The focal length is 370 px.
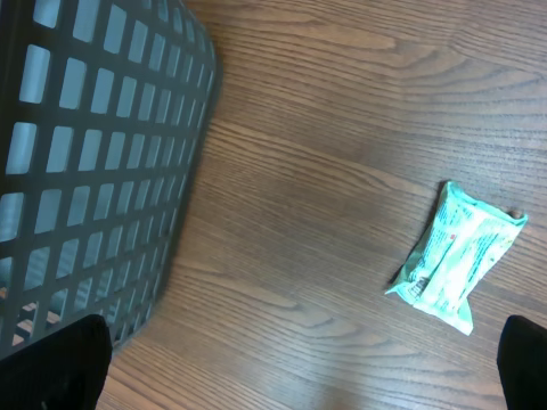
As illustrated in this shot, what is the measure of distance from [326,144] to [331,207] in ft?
0.215

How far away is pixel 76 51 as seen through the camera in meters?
0.194

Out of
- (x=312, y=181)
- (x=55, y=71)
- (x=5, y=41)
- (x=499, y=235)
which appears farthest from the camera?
(x=312, y=181)

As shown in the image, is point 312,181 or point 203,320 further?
point 203,320

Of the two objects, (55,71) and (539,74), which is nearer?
(55,71)

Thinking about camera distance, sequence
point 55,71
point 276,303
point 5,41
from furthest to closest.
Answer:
point 276,303 → point 55,71 → point 5,41

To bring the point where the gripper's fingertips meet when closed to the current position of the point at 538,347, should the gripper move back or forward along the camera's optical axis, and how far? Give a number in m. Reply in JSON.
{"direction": "back", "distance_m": 0.022}

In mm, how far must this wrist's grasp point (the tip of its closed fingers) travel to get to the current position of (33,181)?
169

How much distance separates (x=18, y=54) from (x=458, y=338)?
40.0cm

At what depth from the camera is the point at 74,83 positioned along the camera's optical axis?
201 mm

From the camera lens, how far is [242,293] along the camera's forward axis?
0.422 meters

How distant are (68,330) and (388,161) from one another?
324 mm

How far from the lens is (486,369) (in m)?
0.348

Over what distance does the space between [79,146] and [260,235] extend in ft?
0.723

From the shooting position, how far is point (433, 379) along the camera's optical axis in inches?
14.37

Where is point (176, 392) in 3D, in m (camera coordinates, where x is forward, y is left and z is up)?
(0.464, 0.120, -0.232)

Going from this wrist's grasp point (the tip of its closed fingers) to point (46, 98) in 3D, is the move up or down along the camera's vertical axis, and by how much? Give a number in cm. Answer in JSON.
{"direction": "up", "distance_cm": 8.6}

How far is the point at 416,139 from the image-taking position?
34.9 centimetres

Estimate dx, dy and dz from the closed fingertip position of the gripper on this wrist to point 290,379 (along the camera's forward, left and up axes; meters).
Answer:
(0.319, -0.014, -0.163)

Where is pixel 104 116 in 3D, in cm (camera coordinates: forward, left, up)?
(23.5, 10.4, 5.5)

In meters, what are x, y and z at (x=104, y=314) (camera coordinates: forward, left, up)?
(0.330, 0.146, -0.096)

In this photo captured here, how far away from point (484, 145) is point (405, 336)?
0.670ft

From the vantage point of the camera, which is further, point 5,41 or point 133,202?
point 133,202

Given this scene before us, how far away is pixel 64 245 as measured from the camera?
0.242 metres

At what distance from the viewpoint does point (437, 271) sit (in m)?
0.339

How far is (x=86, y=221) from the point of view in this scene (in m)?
0.255

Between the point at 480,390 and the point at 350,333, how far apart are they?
13.8 centimetres
